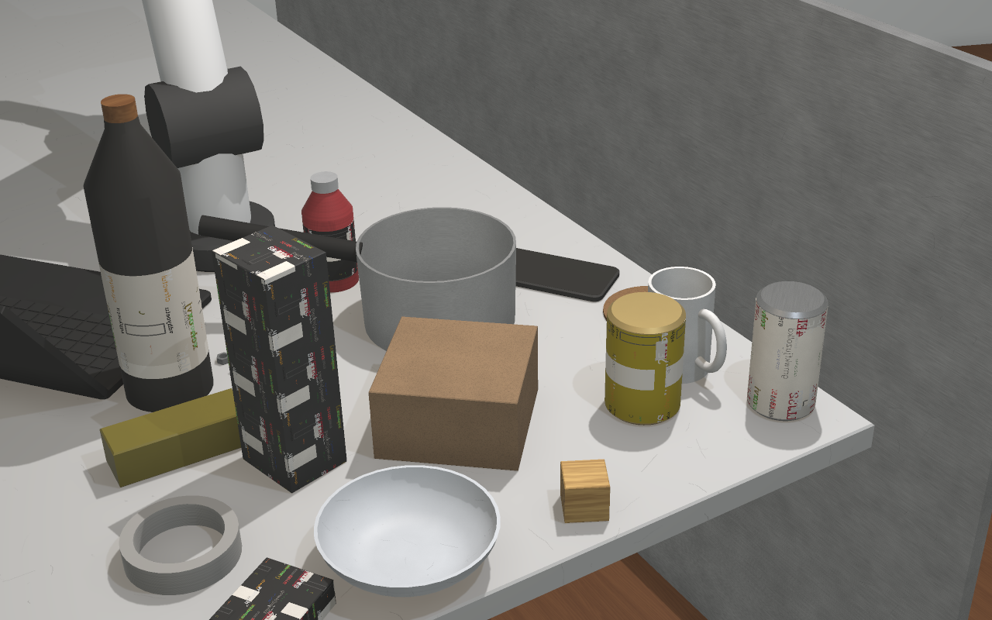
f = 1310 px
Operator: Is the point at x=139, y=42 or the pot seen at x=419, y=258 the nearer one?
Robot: the pot seen at x=419, y=258
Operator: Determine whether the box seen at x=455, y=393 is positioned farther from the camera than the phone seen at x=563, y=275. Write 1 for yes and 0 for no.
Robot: 0
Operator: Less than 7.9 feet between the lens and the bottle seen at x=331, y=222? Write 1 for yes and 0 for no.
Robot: 1
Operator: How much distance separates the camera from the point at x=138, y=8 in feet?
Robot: 7.9 feet
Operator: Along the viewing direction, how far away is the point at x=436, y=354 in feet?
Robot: 4.0 feet
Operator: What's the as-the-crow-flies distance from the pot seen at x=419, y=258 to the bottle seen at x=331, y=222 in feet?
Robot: 0.4 feet
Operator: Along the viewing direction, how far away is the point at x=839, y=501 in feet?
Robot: 5.3 feet
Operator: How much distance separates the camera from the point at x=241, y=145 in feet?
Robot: 4.9 feet
